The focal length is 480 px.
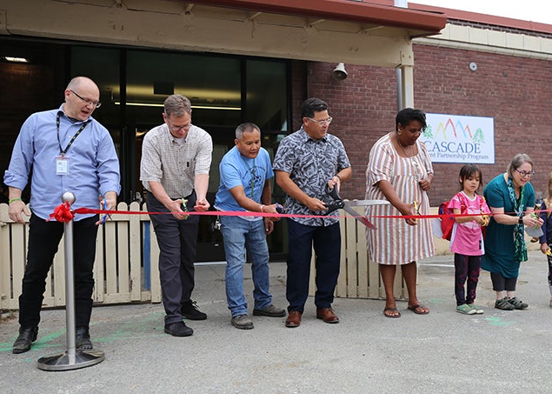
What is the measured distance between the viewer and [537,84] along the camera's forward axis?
395 inches

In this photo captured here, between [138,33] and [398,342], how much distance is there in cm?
385

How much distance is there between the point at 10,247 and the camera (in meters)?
4.55

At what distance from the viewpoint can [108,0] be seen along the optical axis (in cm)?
473

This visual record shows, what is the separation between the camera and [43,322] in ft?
13.9

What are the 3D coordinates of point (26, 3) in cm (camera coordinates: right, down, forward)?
(-239, -186, 454)

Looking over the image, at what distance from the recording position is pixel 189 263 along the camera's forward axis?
4117mm

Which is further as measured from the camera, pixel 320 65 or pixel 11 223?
pixel 320 65

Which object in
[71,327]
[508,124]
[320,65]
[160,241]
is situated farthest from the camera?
[508,124]

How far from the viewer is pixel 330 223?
4.07 meters

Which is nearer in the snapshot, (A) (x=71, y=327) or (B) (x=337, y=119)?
(A) (x=71, y=327)

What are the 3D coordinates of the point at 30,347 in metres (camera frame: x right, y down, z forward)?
(-1.77, 1.08, 3.42)

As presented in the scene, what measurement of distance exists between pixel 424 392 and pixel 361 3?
4.05 meters

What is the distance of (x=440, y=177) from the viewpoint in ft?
29.9

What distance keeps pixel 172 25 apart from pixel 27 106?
357 cm

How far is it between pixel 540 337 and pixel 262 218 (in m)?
2.40

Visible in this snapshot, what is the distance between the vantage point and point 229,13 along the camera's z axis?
5.14 m

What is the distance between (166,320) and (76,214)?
114 centimetres

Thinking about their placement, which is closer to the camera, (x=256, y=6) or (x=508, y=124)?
(x=256, y=6)

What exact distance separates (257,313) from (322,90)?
494 cm

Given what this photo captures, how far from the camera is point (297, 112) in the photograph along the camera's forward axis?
8197mm

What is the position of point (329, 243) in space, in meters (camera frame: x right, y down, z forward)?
(0.47, 0.41, 4.11)

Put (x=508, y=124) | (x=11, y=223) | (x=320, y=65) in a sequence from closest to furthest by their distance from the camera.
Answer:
(x=11, y=223)
(x=320, y=65)
(x=508, y=124)
